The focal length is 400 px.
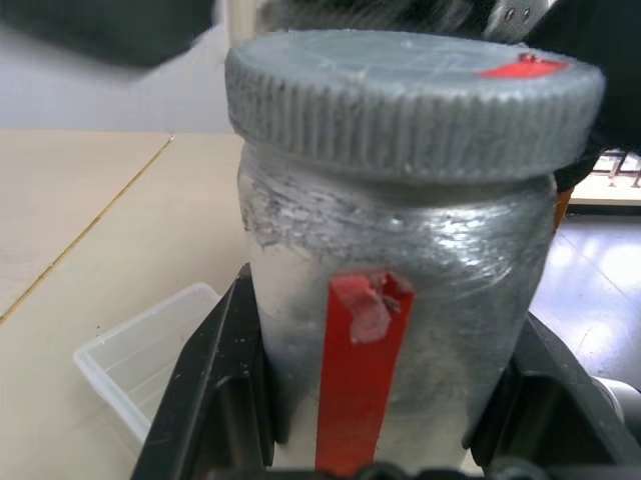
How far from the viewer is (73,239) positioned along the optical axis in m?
0.355

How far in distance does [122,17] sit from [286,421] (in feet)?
0.306

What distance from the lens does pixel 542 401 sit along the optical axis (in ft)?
0.197

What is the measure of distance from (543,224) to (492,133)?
0.059 feet

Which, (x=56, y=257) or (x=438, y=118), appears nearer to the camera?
(x=438, y=118)

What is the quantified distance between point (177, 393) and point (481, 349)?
1.73 inches

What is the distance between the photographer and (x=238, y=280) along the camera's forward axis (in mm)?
76

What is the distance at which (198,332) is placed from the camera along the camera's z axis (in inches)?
2.62

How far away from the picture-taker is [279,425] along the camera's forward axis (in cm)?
6.9

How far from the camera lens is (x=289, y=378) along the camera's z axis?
0.201ft

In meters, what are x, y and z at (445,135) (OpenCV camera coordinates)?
(0.015, -0.013, 0.049)

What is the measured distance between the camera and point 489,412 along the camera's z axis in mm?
66

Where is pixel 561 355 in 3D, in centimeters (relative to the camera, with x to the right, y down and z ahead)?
(3.9, 1.8, 6.3)

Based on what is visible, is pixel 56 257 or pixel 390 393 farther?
pixel 56 257

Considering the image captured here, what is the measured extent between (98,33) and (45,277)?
0.288 meters

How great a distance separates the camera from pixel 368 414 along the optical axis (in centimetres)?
5.9

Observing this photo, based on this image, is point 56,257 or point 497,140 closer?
point 497,140

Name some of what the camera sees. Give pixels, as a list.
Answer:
- jar (396,300)
